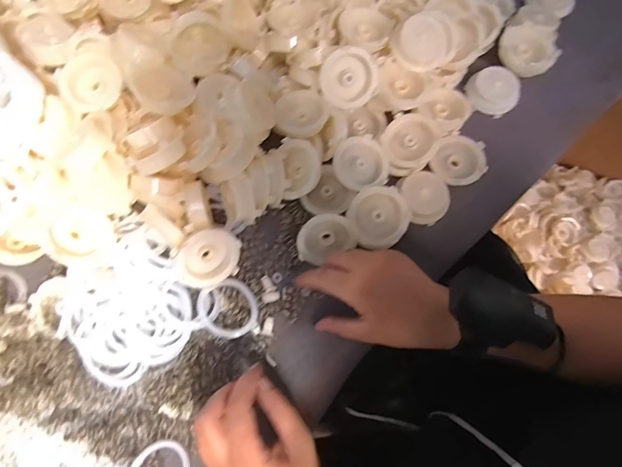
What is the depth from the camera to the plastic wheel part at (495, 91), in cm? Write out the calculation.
Opposite edges: (464, 88), (521, 88)
True span parallel to the image plane ≈ 6.1 cm
Span in pixels = 521 - 464 = 57 px
Focal length ≈ 380 px
Distance = focal length · true span / span in pixels = 380 · 6.1 / 57 = 40.7 cm
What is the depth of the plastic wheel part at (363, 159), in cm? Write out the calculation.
Opposite edges: (332, 164), (388, 164)
True span parallel to the image plane ≈ 5.3 cm
Span in pixels = 388 - 332 = 56 px
Distance = focal length · true span / span in pixels = 380 · 5.3 / 56 = 36.0 cm
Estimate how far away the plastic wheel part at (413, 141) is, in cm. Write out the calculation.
Opposite edges: (403, 114), (403, 176)
True span parallel to the image plane ≈ 5.9 cm
Span in pixels = 176 - 114 = 62 px
Distance = focal length · true span / span in pixels = 380 · 5.9 / 62 = 36.2 cm
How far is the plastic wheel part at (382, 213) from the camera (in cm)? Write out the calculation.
Opposite edges: (345, 216), (410, 216)
True span parallel to the image plane ≈ 6.0 cm
Span in pixels = 410 - 345 = 65 px
Distance = focal length · true span / span in pixels = 380 · 6.0 / 65 = 35.1 cm
